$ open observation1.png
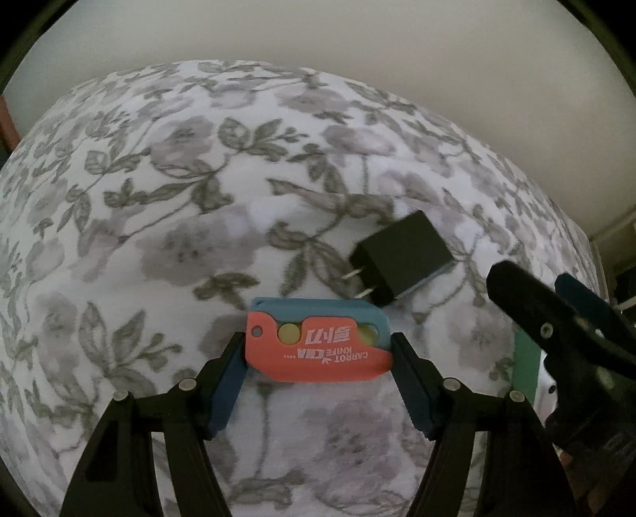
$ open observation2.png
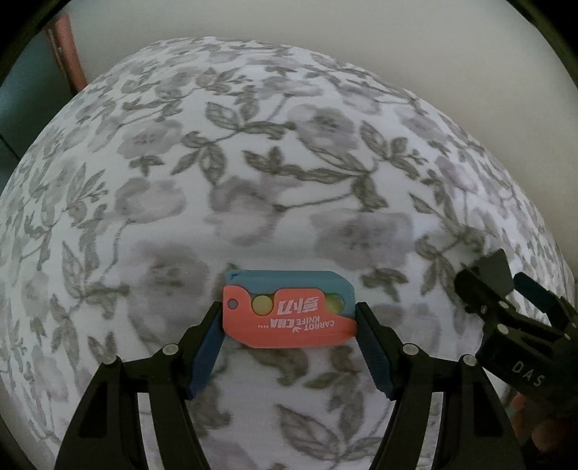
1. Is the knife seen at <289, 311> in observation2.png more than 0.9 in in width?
yes
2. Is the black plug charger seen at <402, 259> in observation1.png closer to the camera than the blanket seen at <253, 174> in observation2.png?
yes
